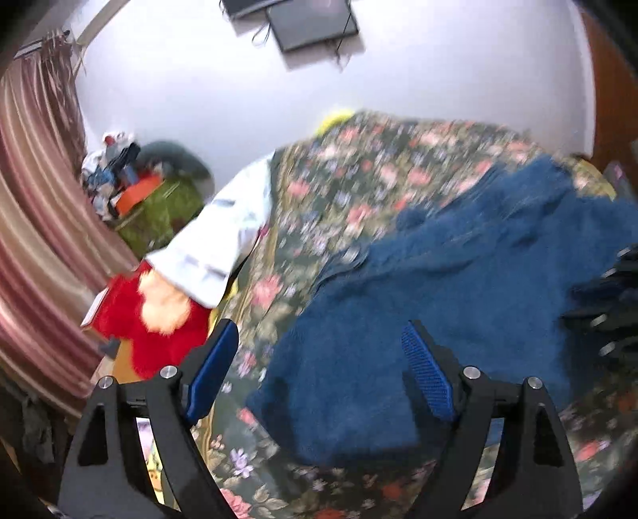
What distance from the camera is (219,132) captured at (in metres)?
1.238

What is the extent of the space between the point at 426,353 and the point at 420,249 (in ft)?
0.621

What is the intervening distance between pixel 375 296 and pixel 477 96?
1.541m

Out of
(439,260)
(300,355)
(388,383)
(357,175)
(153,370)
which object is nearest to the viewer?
(388,383)

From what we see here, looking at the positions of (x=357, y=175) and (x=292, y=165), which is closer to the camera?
(x=357, y=175)

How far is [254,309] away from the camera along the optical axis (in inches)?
11.71

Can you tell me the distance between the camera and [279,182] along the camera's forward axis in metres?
0.553

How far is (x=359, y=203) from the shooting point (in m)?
0.441

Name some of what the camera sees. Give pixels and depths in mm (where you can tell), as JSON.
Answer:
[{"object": "curtain", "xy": [36, 239]}, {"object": "shirt", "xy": [223, 239], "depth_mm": 467}, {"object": "screen", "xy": [311, 20]}, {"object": "plush toy", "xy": [151, 319], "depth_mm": 348}]

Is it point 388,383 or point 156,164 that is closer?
point 388,383

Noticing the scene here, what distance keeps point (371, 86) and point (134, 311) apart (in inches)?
54.71

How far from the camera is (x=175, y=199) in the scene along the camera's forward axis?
124.0 centimetres

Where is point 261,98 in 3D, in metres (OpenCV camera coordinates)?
(-0.317, -0.873, 1.116)

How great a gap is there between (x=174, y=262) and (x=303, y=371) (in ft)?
1.180

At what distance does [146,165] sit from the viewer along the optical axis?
3.479 feet

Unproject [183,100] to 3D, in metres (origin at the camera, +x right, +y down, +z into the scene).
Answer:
(-0.803, -0.926, 1.065)

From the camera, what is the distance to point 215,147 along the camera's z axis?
130.1 centimetres

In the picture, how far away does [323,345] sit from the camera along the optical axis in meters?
0.216
